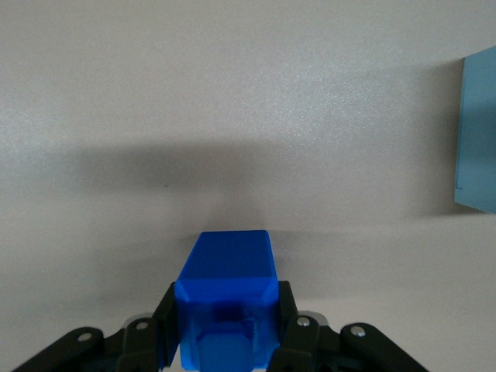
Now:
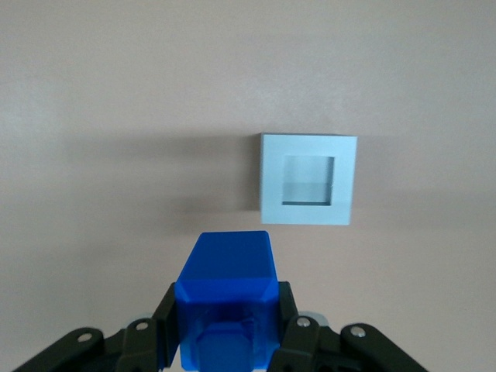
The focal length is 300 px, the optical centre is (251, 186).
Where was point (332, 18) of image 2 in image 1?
out of view
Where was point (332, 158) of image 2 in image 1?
out of view
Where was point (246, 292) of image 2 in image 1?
moved
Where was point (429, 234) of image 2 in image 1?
out of view
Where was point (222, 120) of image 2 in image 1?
[387, 42]
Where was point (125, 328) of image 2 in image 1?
on the gripper
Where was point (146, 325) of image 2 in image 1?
on the gripper
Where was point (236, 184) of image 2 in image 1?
[412, 171]
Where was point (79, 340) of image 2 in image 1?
on the gripper
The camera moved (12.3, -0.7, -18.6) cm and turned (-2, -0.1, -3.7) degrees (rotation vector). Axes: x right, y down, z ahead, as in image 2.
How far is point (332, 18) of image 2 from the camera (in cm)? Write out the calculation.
Match in image 1: out of view, so can't triangulate
Depth ≈ 33.8 cm
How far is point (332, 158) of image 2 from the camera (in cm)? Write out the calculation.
Match in image 1: out of view, so can't triangulate
Depth ≈ 29.7 cm
